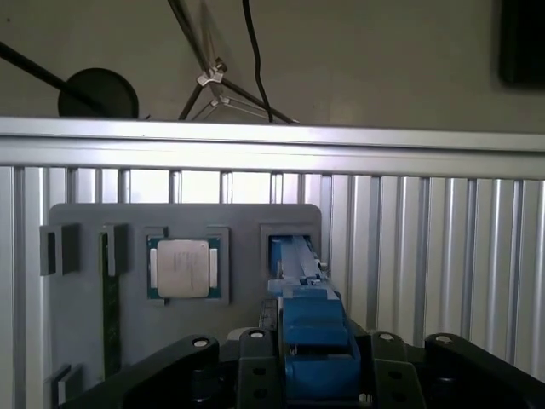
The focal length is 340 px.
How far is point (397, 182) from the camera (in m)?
0.283
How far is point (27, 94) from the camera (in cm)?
102.2
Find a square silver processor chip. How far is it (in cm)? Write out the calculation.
Position in the image: (182, 259)
Edge pixels: (183, 239), (183, 297)
Size in pixels = 297 − 239 = 58 px
Real size ≈ 4.1 cm
Distance = focal length × real size / size in pixels = 340 × 4.1 / 58 = 24.0 cm
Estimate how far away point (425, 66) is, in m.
1.110
